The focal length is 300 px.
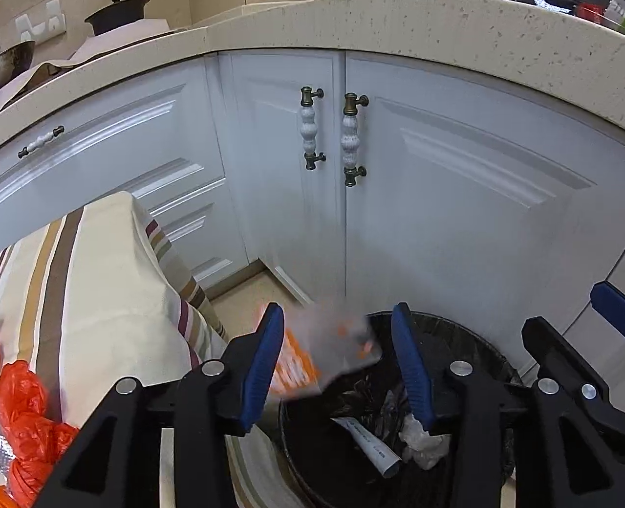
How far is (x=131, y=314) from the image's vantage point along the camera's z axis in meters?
0.181

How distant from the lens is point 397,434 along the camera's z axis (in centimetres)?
33.4

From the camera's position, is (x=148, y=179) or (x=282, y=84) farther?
(x=148, y=179)

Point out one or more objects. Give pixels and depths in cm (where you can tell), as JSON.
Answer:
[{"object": "black-lined trash bin", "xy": [475, 346], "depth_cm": 32.5}, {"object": "speckled countertop", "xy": [484, 33], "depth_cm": 14.1}, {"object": "striped cloth", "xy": [93, 273], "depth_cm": 21.3}, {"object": "orange-and-white wrapper", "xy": [311, 361]}]

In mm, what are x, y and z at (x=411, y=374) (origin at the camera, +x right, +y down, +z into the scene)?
(29, 37, 84)

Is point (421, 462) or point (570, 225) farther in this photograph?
point (421, 462)

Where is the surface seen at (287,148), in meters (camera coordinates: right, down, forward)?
(-0.045, -0.177, 0.486)

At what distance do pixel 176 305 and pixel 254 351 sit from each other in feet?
0.505

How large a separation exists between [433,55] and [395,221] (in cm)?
21.4

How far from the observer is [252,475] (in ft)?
0.616

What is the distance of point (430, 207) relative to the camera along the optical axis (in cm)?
30.8

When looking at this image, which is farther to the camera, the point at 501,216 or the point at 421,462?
the point at 421,462

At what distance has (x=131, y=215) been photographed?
0.918 ft

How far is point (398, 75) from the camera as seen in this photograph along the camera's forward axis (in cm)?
25.0

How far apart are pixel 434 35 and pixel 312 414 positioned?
0.431 metres

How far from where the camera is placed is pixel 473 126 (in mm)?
218

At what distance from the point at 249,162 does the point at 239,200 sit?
16.3 cm

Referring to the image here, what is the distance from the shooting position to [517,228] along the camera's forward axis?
0.754 feet
